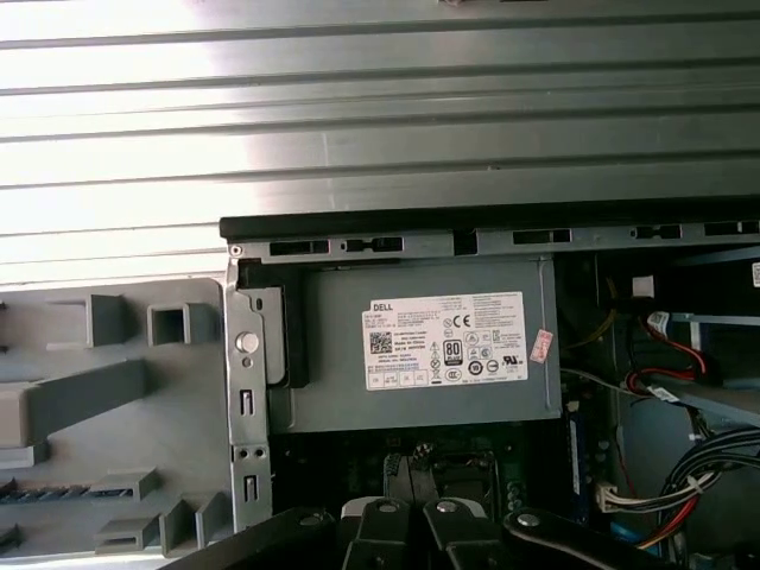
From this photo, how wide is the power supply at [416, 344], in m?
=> 0.077 m
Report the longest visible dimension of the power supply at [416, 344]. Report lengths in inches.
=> 4.6 in
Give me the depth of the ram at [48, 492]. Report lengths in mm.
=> 358 mm
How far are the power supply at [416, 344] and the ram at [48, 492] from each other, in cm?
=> 33.0 cm
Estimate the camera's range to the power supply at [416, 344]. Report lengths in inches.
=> 8.8 in
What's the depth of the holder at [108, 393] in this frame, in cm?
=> 31.9 cm
